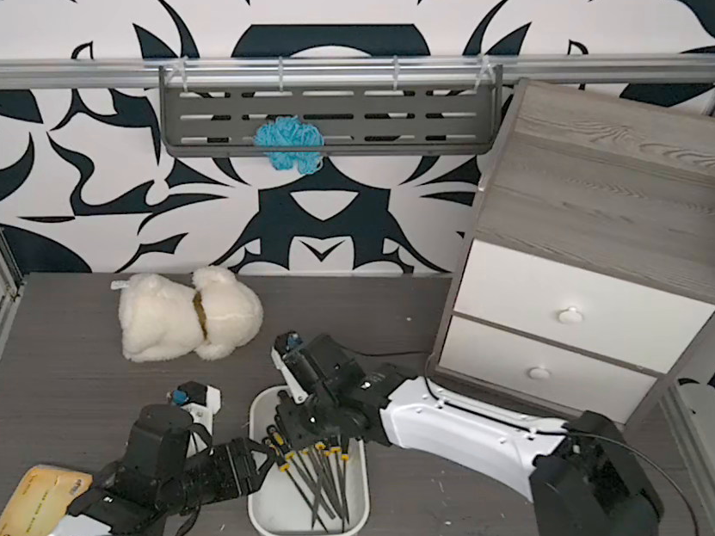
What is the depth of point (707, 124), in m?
0.878
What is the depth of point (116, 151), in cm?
105.4
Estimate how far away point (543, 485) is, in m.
0.510
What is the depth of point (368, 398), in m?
0.673
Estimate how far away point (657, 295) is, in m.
0.793
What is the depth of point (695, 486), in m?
0.979
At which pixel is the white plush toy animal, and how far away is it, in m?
(161, 318), 1.010 m
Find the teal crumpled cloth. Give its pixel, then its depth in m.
(281, 131), 0.923 m
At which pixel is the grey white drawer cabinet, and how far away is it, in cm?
(603, 242), 83.2 cm
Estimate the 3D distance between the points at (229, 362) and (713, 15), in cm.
86.6
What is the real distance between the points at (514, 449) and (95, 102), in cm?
80.0
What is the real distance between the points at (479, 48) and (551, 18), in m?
0.101
